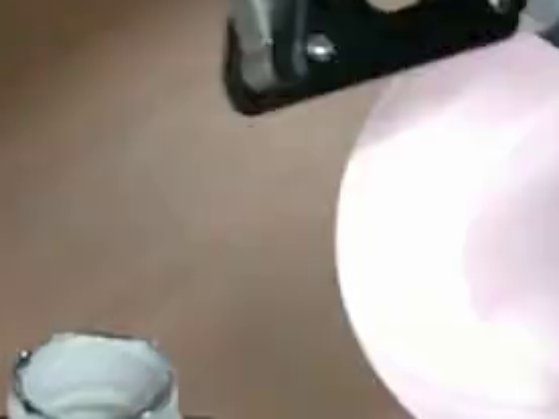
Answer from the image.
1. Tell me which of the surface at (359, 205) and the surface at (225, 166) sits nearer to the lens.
the surface at (359, 205)
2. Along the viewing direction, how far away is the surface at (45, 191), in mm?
527 millimeters
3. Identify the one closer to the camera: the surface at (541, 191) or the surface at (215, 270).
the surface at (541, 191)
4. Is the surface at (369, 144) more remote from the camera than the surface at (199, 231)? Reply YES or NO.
NO
